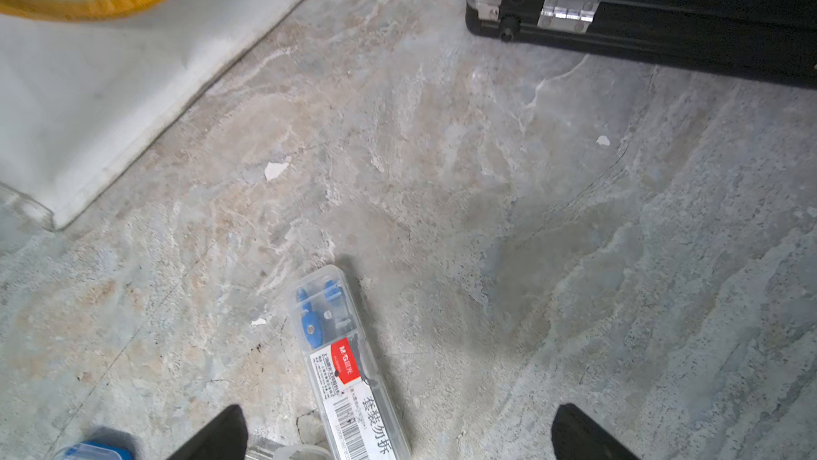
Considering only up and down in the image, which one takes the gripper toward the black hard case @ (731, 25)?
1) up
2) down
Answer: 1
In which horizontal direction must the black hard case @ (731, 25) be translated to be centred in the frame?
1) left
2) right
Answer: 1
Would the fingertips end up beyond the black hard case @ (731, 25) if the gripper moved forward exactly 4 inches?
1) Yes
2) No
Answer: 2
